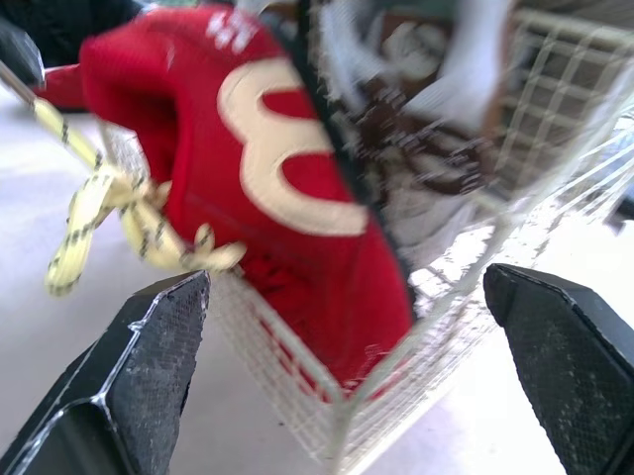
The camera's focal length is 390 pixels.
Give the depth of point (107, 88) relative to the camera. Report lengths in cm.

12 centimetres

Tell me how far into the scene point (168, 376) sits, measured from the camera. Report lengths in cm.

8 centimetres

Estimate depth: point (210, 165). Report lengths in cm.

12 centimetres

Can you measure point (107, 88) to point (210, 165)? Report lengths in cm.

4 centimetres

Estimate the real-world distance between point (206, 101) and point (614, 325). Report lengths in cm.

11 centimetres

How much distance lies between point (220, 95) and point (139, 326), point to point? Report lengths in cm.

8 centimetres

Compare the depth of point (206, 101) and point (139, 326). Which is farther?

point (206, 101)

